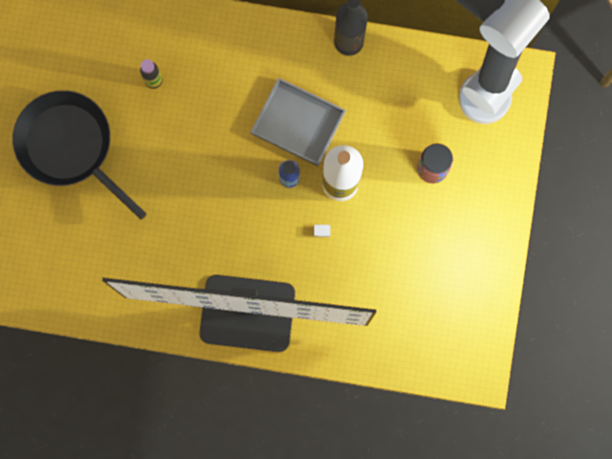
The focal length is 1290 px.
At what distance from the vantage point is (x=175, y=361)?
3.922 meters

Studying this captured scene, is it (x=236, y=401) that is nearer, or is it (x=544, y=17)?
(x=544, y=17)

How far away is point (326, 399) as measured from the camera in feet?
12.819

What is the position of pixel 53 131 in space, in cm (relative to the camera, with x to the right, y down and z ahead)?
(-62.5, -24.2, 318.4)

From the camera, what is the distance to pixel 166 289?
8.872ft

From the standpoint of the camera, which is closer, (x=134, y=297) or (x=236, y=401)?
(x=134, y=297)

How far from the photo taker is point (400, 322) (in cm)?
312.0

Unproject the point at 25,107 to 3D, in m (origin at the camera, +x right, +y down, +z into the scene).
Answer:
(-0.687, -0.298, 3.151)

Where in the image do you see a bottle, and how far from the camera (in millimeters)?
(350, 28), 3022 millimeters

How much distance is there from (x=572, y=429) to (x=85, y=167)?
5.605ft

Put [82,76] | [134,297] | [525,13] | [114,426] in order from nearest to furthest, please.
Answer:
[525,13]
[134,297]
[82,76]
[114,426]

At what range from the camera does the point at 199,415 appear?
3.898 m

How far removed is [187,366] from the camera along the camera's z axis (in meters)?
3.920

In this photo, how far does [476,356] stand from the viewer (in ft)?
10.197

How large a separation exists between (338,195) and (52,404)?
132.3 cm

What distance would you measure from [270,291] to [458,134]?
0.608 metres

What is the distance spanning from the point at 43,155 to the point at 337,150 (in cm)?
76.1

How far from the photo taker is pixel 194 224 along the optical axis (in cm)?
315.4
